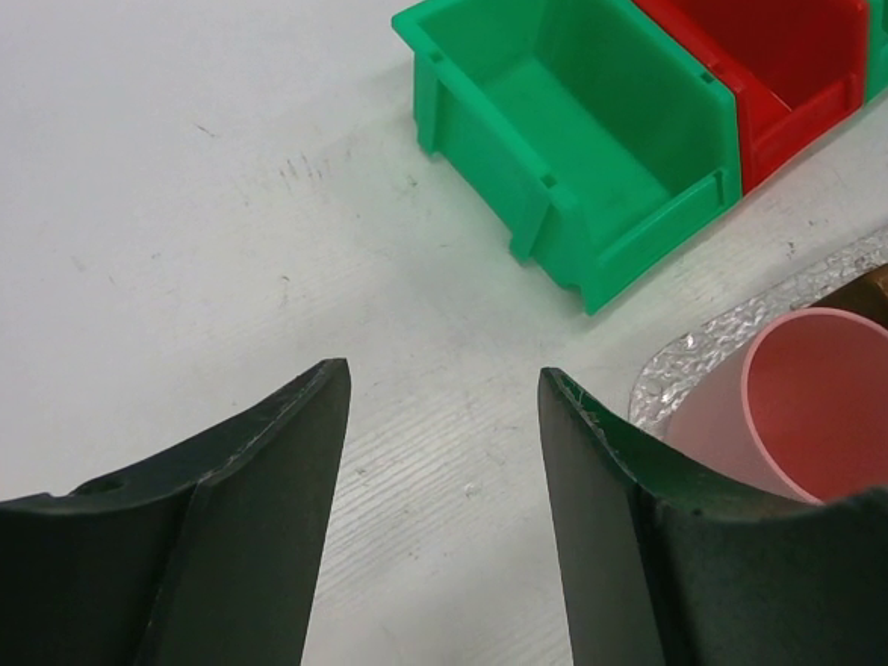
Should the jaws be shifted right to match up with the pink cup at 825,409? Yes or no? yes
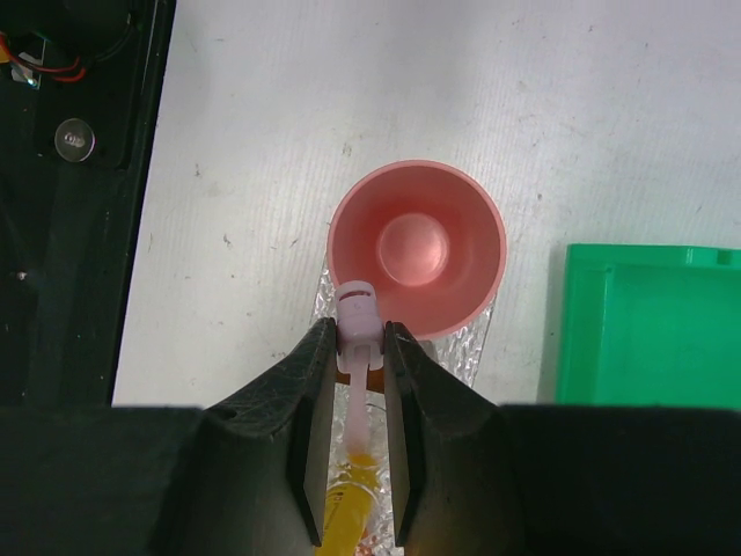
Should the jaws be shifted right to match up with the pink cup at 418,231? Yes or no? yes
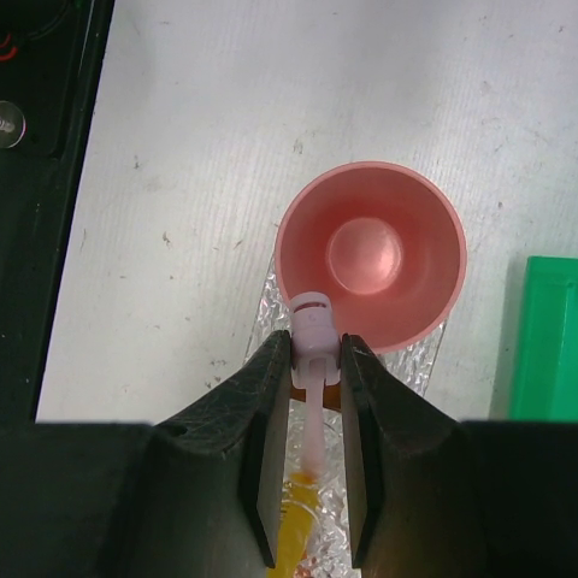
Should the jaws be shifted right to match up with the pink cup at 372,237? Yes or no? yes
